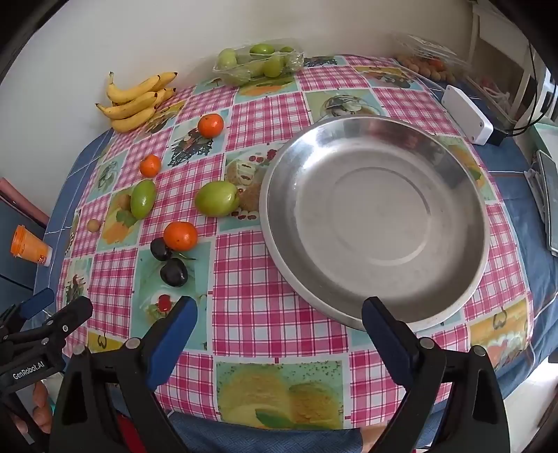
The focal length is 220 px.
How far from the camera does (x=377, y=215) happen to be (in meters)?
0.20

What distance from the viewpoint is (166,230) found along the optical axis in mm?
205

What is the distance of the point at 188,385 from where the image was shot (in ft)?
0.54

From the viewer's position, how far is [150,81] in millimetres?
342

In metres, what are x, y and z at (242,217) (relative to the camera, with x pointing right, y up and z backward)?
(-0.038, 0.023, -0.228)

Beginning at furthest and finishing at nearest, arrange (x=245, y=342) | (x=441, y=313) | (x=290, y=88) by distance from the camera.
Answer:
1. (x=290, y=88)
2. (x=245, y=342)
3. (x=441, y=313)

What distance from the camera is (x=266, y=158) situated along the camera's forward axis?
253mm

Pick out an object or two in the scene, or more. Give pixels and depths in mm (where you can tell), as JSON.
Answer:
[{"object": "empty steel bowl", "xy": [377, 216], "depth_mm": 198}, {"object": "white box", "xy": [467, 115]}]

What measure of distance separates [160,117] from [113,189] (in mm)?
202

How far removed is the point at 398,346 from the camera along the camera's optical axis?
0.06m

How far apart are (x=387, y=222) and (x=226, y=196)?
0.16 meters

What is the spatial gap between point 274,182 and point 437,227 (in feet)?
0.58

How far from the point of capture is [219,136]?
0.29 metres

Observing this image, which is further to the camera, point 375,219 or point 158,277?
point 158,277

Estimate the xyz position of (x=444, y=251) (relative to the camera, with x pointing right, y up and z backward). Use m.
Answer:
(0.167, -0.011, -0.168)

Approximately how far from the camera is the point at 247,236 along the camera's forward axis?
0.22m

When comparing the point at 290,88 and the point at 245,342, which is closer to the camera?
the point at 245,342

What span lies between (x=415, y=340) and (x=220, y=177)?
0.26m
